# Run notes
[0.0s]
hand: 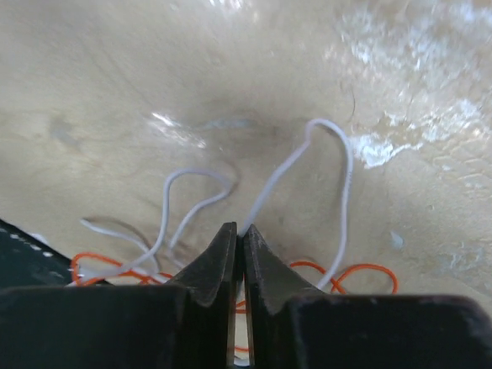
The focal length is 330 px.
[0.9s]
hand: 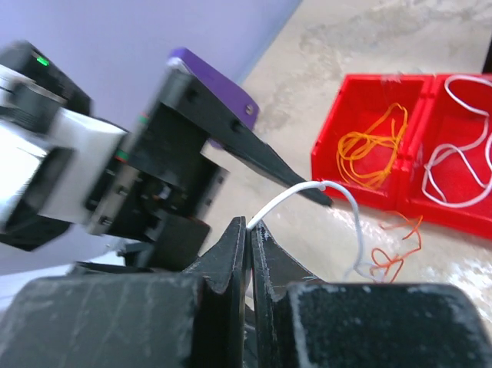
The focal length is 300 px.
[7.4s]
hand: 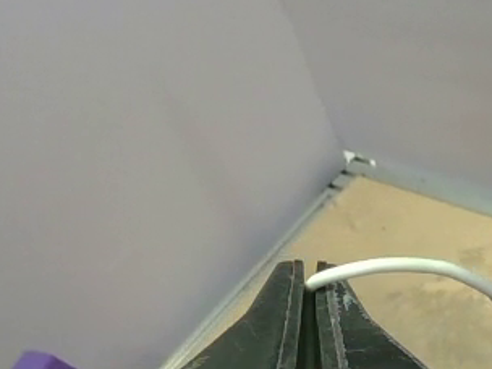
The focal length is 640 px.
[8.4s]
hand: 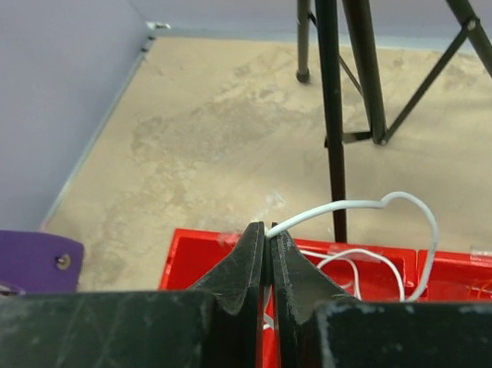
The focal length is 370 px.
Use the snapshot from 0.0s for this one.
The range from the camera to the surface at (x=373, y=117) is 15.3 centimeters.
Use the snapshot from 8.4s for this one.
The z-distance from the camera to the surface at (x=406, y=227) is 37.2 centimeters.
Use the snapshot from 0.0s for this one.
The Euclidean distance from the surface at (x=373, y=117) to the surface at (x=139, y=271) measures 15.1 centimeters.
